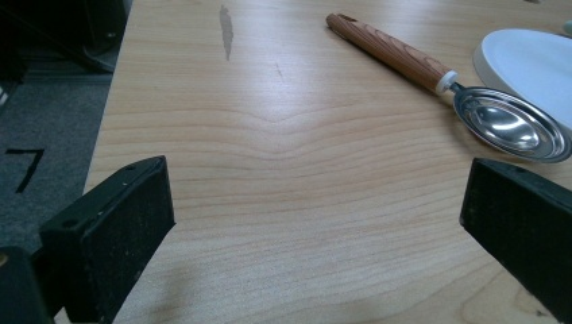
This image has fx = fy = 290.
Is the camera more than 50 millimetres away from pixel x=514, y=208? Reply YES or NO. YES
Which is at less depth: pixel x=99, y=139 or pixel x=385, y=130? Pixel x=99, y=139
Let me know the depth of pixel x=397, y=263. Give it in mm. 125 millimetres
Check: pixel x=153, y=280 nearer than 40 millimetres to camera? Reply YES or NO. NO
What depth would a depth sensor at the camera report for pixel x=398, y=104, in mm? 203 millimetres
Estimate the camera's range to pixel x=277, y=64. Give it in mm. 212 millimetres
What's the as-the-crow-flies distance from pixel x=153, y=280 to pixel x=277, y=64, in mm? 161 millimetres
